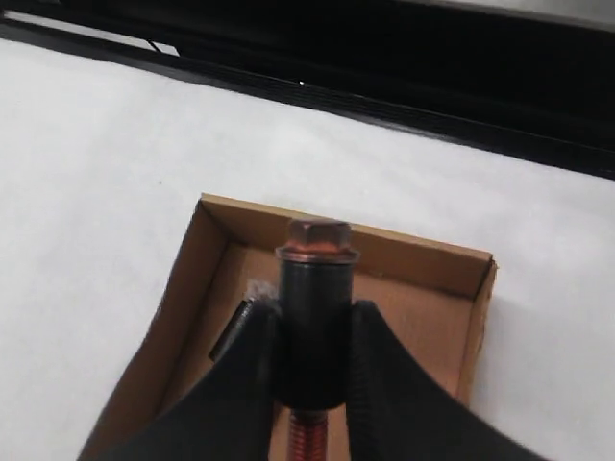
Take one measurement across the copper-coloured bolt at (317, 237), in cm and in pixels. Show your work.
Real size ~ 1.0 cm
Endpoints: (316, 263), (318, 219)
Apparent size = sqrt((318 - 316)**2 + (263 - 219)**2) = 44 px
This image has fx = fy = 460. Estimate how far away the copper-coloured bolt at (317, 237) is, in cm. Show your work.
Distance from the camera = focal length * real size / apparent size = 460 * 1.0 / 44 = 10.5 cm
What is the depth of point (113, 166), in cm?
34.2
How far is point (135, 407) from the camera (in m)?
0.223
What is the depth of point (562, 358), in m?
0.231
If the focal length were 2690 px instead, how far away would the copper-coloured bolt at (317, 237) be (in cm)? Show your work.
Distance from the camera = focal length * real size / apparent size = 2690 * 1.0 / 44 = 61.1 cm
